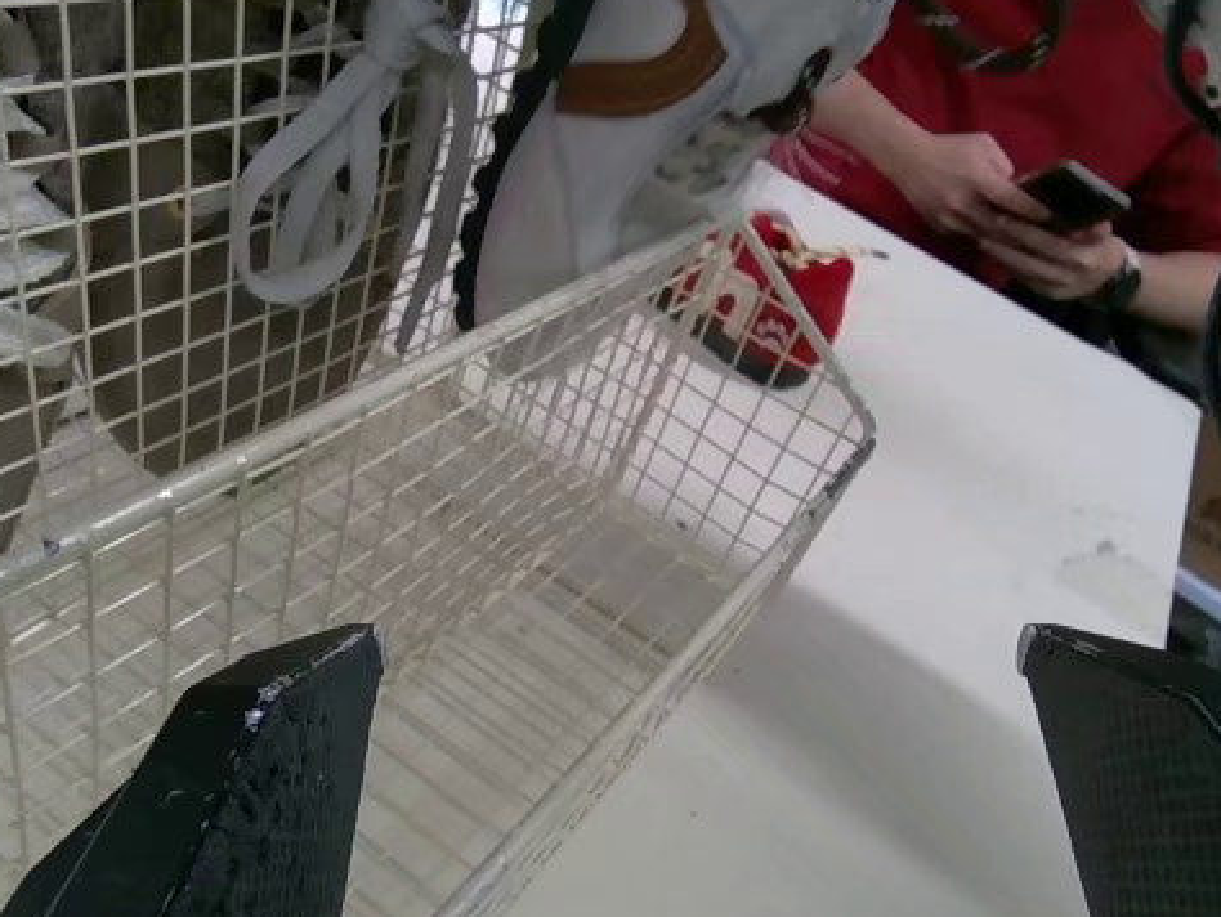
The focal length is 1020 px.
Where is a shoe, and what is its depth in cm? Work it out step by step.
Location: (671, 73)
Edge pixels: (547, 19), (730, 196)
Apparent size = √((730 − 547)² + (196 − 19)²) = 255 px
Physical size ≈ 6.3 cm
Depth = focal length × physical size ÷ apparent size = 1020 × 6.3 ÷ 255 = 25.2 cm
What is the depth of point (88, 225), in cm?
19.6
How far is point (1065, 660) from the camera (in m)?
0.095
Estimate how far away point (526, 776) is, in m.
0.286
